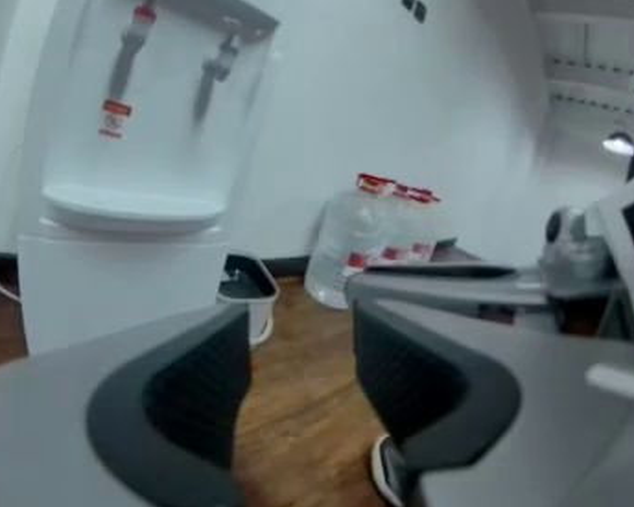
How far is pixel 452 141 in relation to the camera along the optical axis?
1.617 meters

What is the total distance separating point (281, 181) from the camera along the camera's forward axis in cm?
90.6

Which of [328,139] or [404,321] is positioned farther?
[328,139]

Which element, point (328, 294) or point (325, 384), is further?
point (328, 294)

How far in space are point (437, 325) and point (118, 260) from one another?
360 mm

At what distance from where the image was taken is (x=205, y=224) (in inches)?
14.45

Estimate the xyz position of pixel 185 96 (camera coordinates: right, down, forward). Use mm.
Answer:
(-166, -191, 283)

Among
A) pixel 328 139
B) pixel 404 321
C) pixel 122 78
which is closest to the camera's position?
pixel 404 321

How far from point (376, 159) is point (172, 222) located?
105.1cm

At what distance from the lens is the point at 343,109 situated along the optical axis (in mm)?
933

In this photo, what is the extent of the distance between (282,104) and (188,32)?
57.2cm

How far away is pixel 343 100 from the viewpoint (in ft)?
3.002

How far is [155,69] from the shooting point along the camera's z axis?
24.0 centimetres

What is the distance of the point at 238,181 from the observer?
0.377m

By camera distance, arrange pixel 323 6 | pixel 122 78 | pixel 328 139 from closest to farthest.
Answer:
pixel 122 78 < pixel 323 6 < pixel 328 139

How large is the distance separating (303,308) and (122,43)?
894 millimetres

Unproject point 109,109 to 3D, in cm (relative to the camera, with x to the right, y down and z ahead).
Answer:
(-23.7, -15.0, 23.2)

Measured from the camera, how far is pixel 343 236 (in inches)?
39.07

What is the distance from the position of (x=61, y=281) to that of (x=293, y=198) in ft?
2.573

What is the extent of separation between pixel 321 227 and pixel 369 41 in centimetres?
76.1

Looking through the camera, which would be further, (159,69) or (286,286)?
(286,286)

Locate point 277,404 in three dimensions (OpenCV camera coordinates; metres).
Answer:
(-0.080, 0.344, 0.625)

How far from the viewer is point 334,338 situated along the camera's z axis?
905mm
